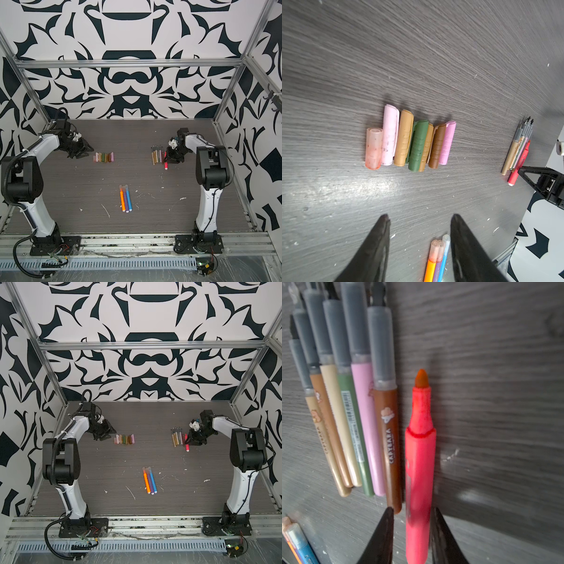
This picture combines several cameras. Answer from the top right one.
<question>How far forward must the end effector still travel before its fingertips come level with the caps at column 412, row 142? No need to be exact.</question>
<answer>10 cm</answer>
